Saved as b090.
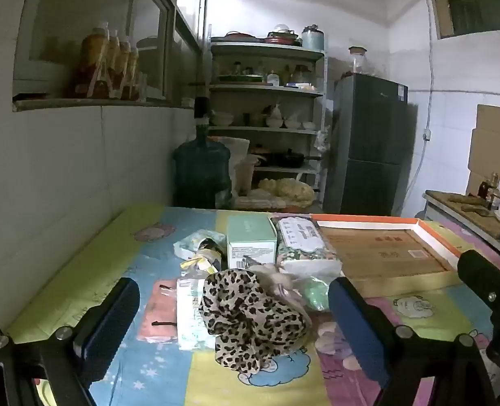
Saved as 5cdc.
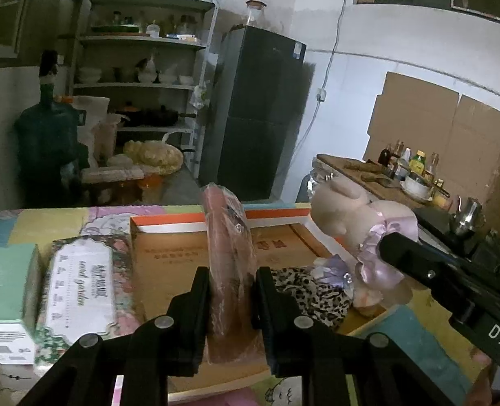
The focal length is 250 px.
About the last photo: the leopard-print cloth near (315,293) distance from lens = 24.7 cm
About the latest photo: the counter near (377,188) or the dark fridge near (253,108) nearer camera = the counter
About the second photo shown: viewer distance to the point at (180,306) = 8.6 cm
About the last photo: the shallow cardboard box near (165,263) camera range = 27.6 cm
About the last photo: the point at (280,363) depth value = 6.4 cm
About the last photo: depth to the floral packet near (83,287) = 15.2 cm
